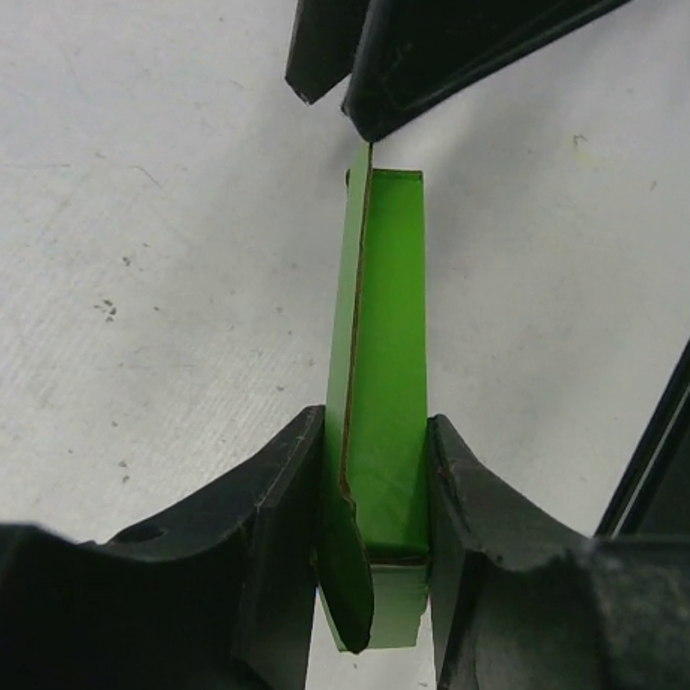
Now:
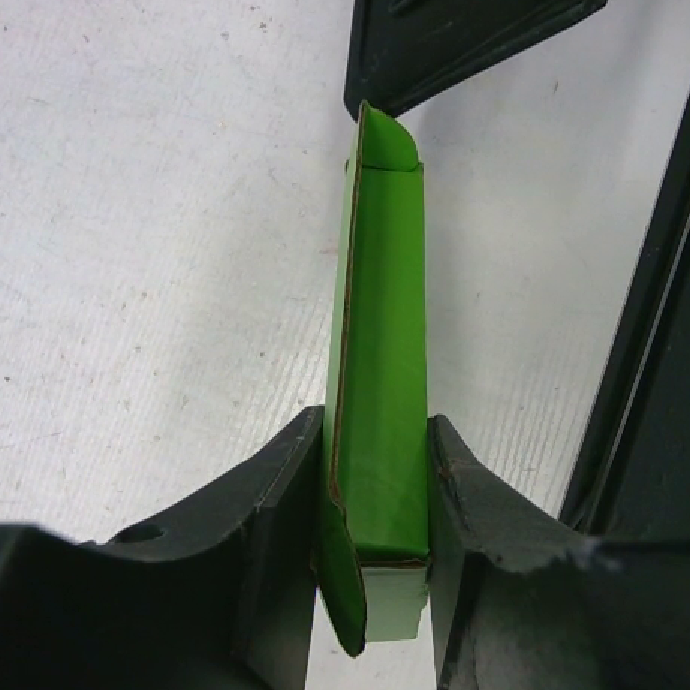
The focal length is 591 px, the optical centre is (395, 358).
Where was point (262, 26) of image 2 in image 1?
hidden
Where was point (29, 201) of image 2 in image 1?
[207, 165]
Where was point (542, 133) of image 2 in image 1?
[635, 218]
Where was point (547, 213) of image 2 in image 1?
[629, 280]
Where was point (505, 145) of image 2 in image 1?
[606, 220]
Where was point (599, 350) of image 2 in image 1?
[651, 396]
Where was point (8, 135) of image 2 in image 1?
[201, 107]
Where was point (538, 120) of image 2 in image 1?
[634, 207]
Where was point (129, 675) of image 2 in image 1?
on the gripper
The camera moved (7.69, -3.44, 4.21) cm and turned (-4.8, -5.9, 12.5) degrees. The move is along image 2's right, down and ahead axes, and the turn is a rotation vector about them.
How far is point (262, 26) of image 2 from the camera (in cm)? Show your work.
In image 1: hidden, so can't triangulate
Depth by eye ~ 26.4 cm
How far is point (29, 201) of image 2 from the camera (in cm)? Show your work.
In image 1: (207, 165)
Lens distortion: small
Without the rotation = (207, 165) rotated by (4.8, 5.9, -12.5) degrees = (225, 155)
Shift in x = 225 - 29 = 196 px
Pixels from centre = 225 - 395 = -170 px
Depth = (focal length * move right - pixels from centre * move ahead) / shift = (591 * 7.69 - (-170) * 4.21) / 196 = (4544.79 - (-715.7)) / 196 = 5260.49 / 196 = 26.8 cm
